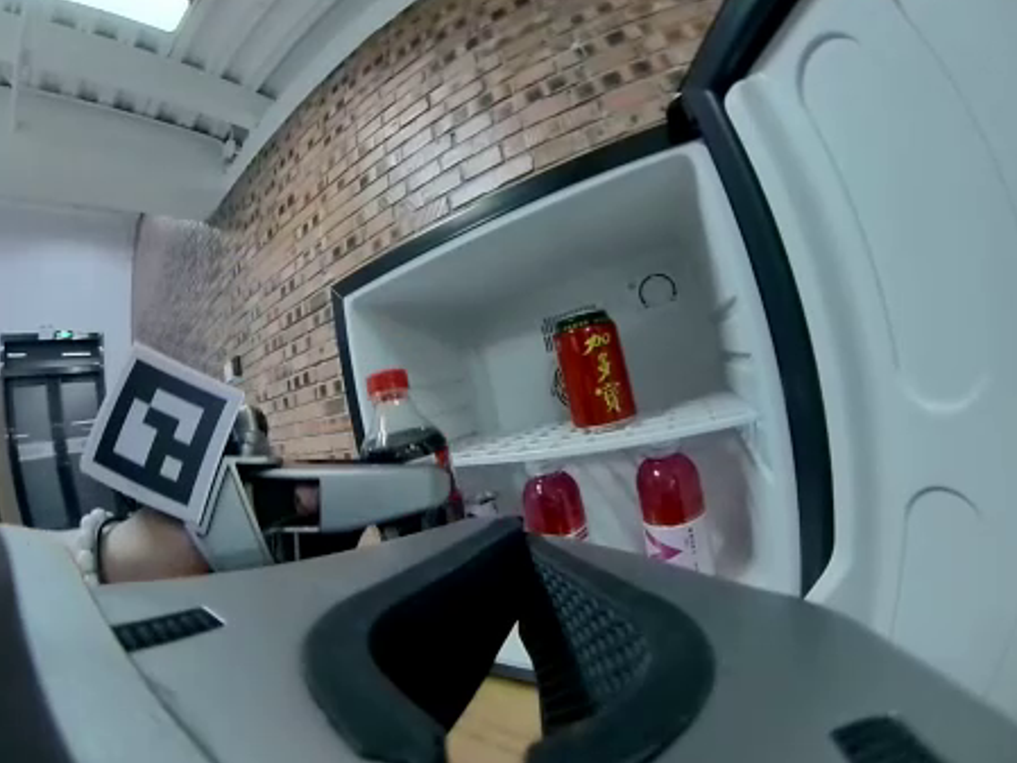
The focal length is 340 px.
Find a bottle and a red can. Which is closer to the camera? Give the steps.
Bottle: at (406, 429), depth: about 20.6 cm
Red can: at (594, 372), depth: about 31.7 cm
Compare the depths: 20.6 < 31.7
Closer: bottle
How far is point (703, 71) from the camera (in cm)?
13.9
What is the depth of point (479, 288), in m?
0.41
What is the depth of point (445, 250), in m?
0.29
